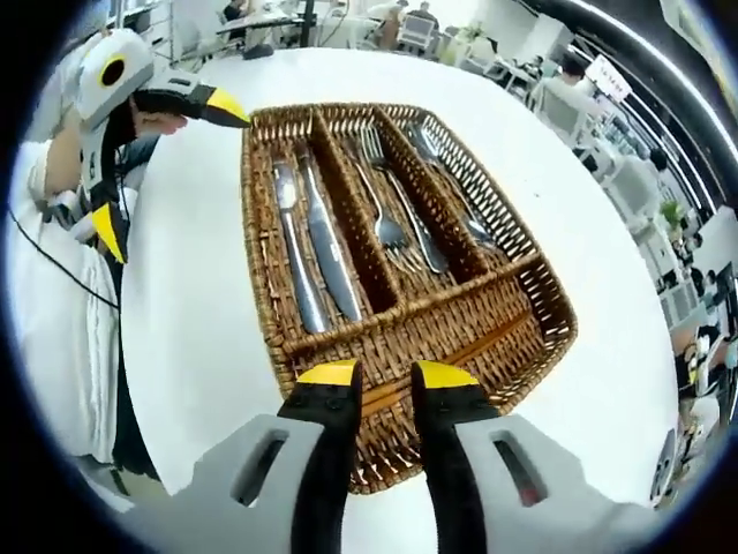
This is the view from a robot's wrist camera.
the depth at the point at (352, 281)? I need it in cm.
I'd say 19.2 cm.
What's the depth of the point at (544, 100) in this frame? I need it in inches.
I'd say 52.6 in.
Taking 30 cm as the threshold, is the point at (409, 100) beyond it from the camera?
yep
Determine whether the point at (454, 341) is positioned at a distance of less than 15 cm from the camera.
nope
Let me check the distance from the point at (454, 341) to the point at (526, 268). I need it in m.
Roughly 0.113 m.
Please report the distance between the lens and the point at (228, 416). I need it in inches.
That's 4.8 in.
